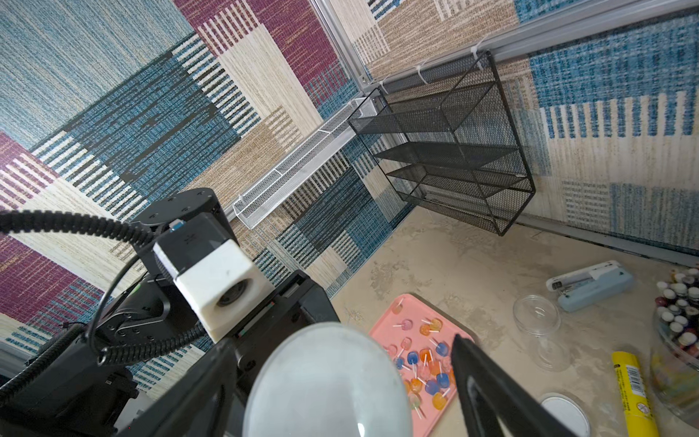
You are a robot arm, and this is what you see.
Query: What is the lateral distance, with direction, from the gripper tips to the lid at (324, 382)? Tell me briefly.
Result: It's 0.7 cm left.
